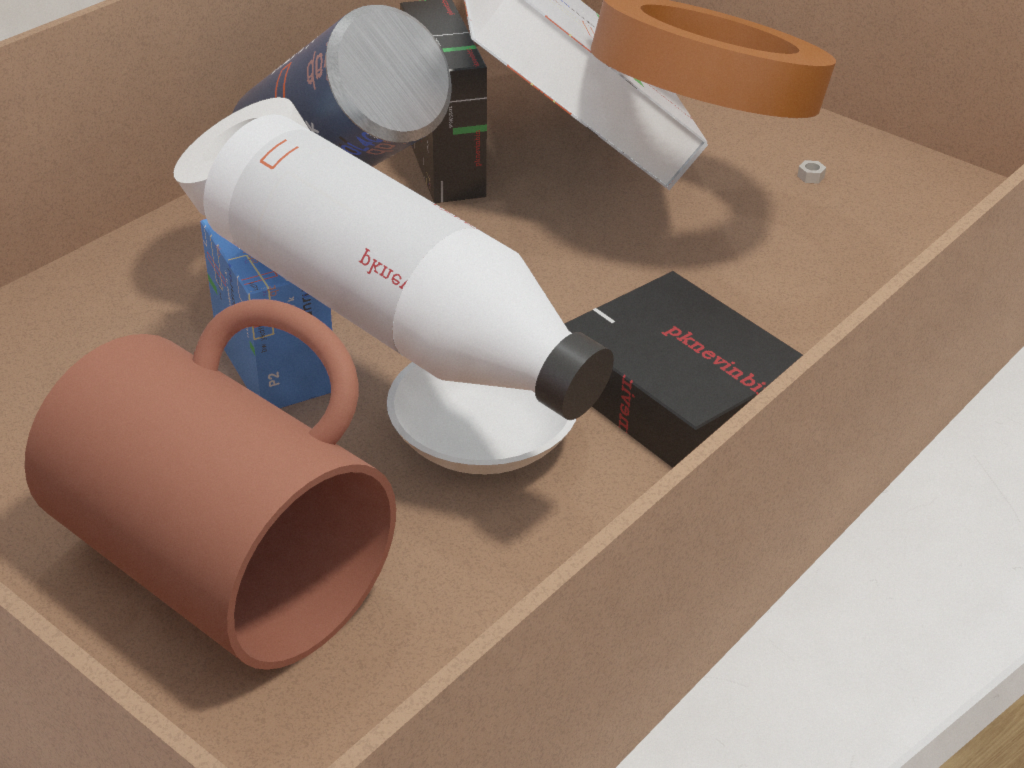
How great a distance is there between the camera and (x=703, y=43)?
2.078 ft

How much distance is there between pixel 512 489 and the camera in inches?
24.17

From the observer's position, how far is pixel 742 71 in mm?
637

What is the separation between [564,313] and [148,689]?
278 millimetres

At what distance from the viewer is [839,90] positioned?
86.0cm

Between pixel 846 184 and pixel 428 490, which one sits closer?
pixel 428 490

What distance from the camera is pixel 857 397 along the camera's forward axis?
0.543 metres

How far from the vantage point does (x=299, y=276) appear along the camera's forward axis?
0.580 metres

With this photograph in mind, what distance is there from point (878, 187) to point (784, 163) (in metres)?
0.053

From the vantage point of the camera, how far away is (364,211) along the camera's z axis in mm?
562

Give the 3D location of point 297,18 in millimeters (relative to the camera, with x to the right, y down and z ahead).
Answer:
(-115, -197, 797)

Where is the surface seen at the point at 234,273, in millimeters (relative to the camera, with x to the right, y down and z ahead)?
(-116, -46, 620)

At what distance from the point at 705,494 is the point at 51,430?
23.9 cm

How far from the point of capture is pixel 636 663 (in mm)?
483

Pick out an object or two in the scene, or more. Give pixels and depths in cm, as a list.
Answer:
- nut [811, 172]: 80.3 cm

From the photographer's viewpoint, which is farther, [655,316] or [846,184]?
[846,184]

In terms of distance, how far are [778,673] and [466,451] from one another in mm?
163

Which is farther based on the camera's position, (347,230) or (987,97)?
(987,97)
